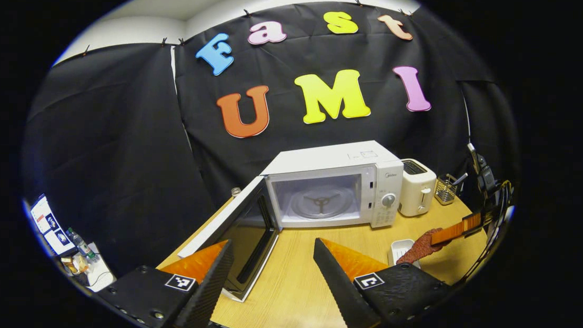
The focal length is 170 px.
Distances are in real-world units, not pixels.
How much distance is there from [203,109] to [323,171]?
2.665 ft

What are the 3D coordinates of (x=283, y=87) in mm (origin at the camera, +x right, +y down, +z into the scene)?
(-31, -447, 784)

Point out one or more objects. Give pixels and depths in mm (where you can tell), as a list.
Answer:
- table [299,287]: 295 mm
- clutter [73,248]
- tray [400,249]: 328 mm

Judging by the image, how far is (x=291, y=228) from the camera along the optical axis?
1.765ft

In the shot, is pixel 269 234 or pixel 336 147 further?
pixel 336 147

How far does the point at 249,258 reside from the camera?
354 millimetres

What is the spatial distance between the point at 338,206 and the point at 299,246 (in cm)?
20.3

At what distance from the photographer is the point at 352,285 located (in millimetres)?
67

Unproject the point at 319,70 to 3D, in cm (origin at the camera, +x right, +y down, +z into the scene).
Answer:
(15.3, -54.2, 73.5)

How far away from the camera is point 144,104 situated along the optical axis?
1.984 ft

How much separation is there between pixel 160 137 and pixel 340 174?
91.2 cm

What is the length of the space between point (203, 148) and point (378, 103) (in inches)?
39.65

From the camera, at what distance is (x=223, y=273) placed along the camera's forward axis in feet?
0.318

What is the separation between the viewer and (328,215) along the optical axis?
513 millimetres

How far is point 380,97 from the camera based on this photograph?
2.352 ft

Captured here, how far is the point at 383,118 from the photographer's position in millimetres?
739

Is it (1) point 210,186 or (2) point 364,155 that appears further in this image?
(1) point 210,186

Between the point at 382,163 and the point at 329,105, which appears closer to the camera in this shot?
the point at 382,163
